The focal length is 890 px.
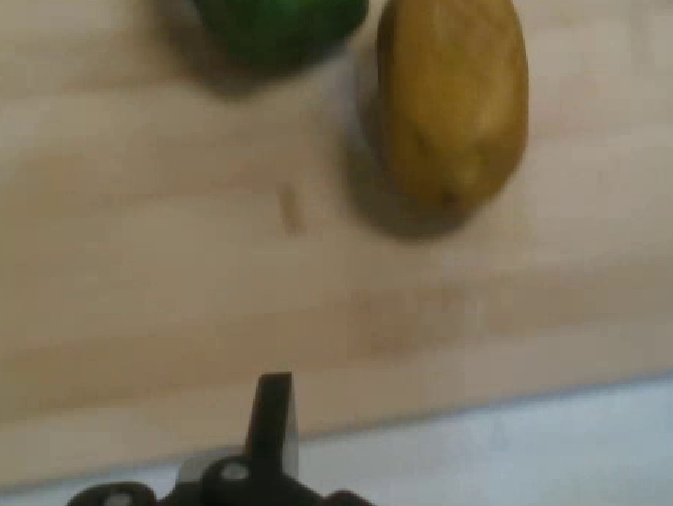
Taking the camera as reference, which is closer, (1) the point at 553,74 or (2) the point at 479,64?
(2) the point at 479,64

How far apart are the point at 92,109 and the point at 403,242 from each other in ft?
0.43

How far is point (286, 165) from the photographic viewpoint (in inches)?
13.59

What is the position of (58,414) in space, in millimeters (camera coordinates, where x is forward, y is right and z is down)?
(314, -97, 56)

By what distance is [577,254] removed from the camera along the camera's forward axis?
13.48 inches

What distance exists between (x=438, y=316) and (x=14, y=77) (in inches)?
7.38

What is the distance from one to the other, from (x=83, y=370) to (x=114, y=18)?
0.463ft

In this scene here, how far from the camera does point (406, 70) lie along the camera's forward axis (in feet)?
1.01

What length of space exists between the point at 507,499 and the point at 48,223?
0.634 feet

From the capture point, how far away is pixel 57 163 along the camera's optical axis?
0.34 meters

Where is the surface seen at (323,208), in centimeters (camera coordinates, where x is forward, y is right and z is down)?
(34.1, -0.5, -1.7)

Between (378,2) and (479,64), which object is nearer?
(479,64)

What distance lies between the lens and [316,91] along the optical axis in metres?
0.35

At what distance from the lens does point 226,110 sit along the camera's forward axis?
0.35m

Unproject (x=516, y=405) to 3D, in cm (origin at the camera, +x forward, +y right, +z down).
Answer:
(32.5, 6.5, 5.5)

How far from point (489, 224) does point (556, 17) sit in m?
0.10

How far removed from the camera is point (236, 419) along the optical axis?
31.7cm

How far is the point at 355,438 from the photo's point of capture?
31.8 centimetres

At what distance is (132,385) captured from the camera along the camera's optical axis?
31.8 centimetres

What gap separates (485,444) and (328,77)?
0.502ft
